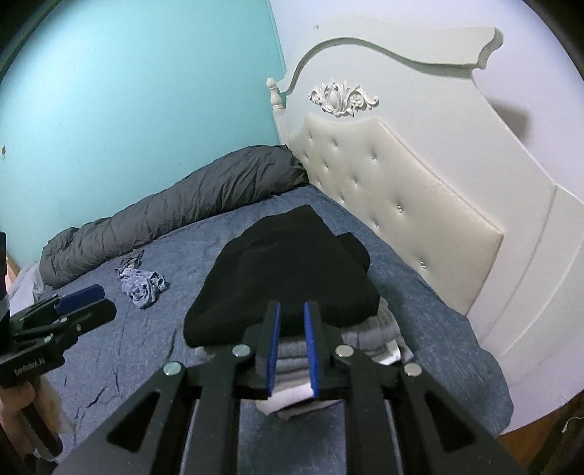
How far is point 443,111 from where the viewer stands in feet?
0.81

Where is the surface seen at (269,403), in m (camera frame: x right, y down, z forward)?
(-0.031, 0.223, 0.281)

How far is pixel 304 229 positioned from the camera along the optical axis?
32.8 cm

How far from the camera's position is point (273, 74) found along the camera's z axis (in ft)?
3.28

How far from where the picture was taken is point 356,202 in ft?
2.15

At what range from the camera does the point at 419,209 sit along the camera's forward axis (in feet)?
1.31

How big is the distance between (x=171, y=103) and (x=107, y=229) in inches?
30.66

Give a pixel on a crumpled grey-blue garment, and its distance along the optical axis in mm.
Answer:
(144,284), 636 mm

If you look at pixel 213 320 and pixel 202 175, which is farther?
pixel 202 175

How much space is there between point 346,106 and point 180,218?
82.7 centimetres

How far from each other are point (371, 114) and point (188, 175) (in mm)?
1023

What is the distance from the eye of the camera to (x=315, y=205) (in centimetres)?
83.4

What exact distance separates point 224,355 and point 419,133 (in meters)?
0.45

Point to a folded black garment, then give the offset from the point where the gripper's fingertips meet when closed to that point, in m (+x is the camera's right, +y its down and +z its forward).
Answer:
(288,271), offset (-0.003, -0.015, 0.139)

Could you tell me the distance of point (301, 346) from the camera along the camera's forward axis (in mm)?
246

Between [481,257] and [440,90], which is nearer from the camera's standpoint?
[440,90]

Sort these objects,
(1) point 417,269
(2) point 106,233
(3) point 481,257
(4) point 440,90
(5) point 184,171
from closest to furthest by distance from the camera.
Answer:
1. (4) point 440,90
2. (3) point 481,257
3. (1) point 417,269
4. (2) point 106,233
5. (5) point 184,171

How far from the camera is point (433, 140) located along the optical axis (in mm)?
302

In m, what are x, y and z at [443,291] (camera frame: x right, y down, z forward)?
(0.326, 0.083, 0.396)
